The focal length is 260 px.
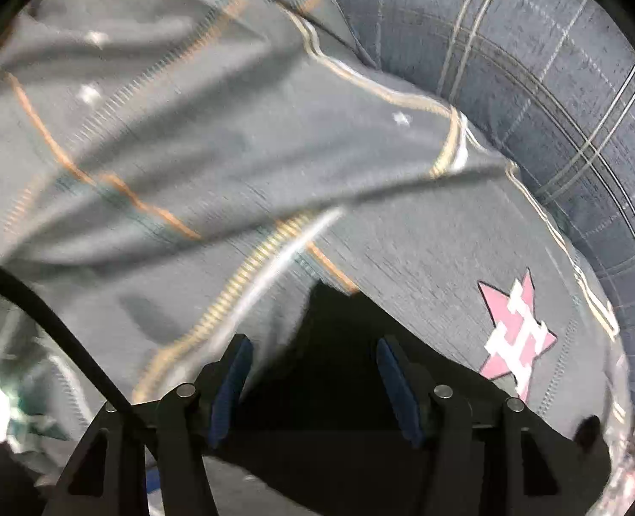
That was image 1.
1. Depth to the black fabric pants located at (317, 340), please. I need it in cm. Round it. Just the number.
13
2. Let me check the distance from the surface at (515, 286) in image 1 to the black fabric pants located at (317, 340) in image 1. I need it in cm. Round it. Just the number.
15
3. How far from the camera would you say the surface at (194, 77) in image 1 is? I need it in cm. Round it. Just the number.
12
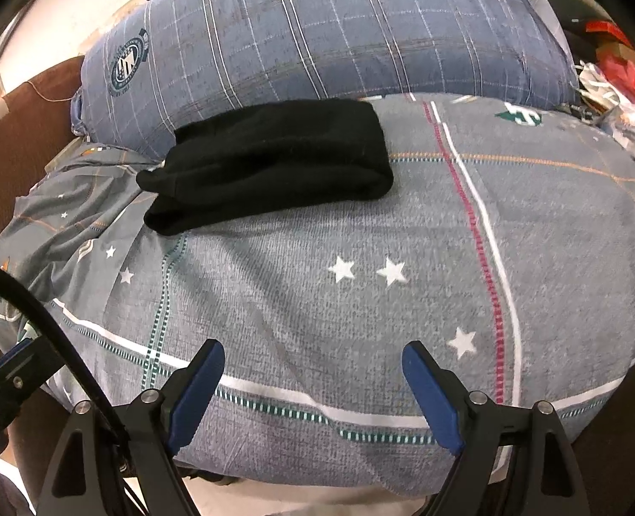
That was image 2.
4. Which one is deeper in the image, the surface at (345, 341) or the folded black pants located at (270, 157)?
folded black pants located at (270, 157)
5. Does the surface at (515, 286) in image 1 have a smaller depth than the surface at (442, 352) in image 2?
No.
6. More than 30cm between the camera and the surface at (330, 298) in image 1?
No.
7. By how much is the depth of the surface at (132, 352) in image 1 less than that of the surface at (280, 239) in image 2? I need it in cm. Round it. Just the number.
8
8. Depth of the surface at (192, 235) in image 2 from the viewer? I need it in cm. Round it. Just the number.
21
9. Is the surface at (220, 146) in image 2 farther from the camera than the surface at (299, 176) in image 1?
Yes.
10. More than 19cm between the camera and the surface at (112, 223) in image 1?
No.
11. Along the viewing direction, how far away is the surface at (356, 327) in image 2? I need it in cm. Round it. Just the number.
14
